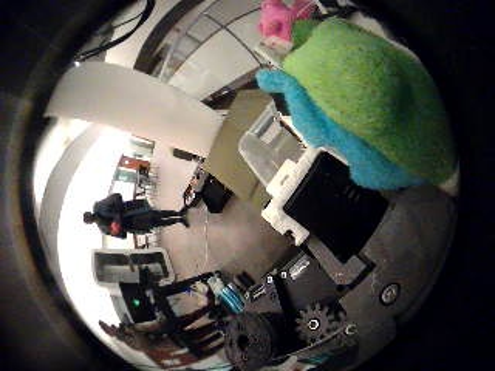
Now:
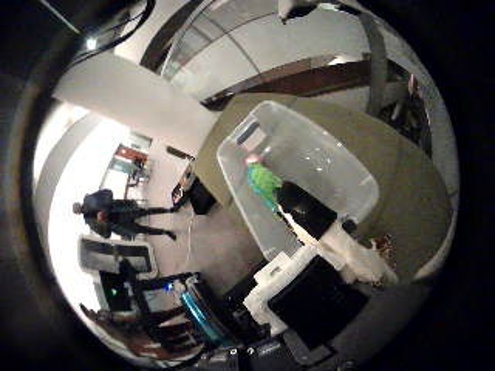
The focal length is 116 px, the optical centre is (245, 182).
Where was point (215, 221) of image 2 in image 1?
[231, 218]
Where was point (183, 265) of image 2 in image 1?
[201, 266]
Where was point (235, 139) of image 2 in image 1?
[255, 133]
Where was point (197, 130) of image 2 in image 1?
[204, 130]
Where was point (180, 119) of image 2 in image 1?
[187, 121]
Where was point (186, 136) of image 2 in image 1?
[194, 137]
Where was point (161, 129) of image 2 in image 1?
[168, 131]
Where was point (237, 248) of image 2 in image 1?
[256, 241]
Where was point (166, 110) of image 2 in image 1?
[172, 113]
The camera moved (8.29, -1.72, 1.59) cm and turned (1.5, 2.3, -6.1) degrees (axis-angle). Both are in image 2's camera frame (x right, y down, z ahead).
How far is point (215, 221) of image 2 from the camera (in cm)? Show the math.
Same point in image 1: (231, 218)
Lens distortion: small
With the camera's turn undone = (231, 218) rotated by (-1.5, -2.3, 6.1) degrees = (222, 220)
Shift in x = 222 − 215 = 7 px, too small to triangulate
Depth by eye ≈ 128.1 cm
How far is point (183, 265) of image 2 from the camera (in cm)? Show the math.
Same point in image 1: (201, 266)
Lens distortion: too large to triangulate
Depth by eye ≈ 148.4 cm
